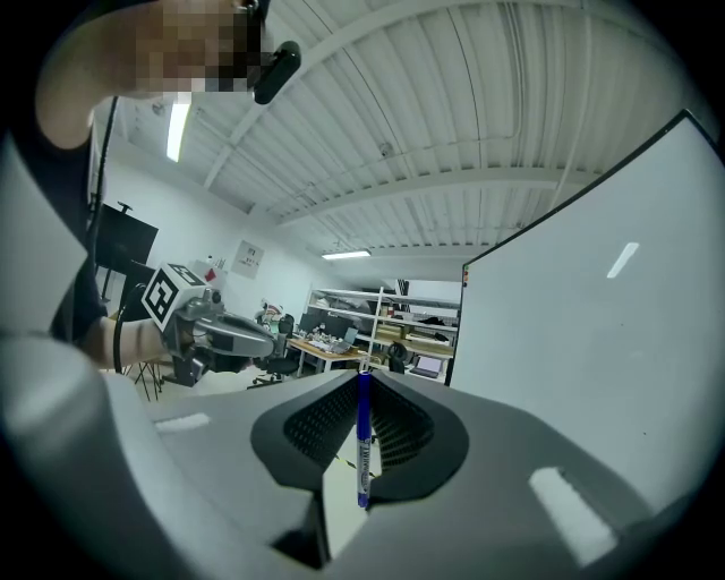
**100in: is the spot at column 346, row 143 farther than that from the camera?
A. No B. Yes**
A. No

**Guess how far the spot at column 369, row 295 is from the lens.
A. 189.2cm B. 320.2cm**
B. 320.2cm

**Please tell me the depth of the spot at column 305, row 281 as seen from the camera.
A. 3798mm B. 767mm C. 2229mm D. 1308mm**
A. 3798mm

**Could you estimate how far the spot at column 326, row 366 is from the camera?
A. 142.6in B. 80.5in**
B. 80.5in

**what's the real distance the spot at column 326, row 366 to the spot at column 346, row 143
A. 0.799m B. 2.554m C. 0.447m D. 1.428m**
B. 2.554m

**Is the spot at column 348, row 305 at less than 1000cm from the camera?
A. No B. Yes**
B. Yes

